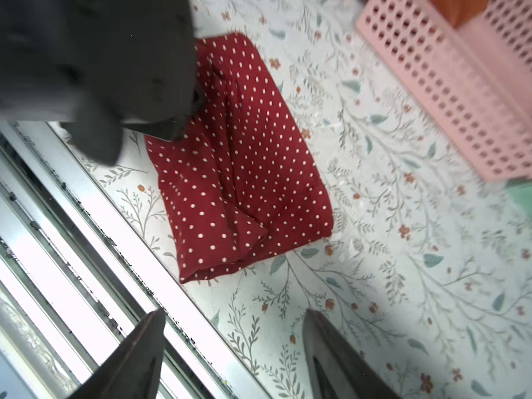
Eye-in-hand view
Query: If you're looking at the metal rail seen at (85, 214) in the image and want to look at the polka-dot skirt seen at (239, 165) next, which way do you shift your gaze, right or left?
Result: Right.
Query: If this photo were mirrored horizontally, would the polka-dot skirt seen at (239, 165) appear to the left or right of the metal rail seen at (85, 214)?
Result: Left.
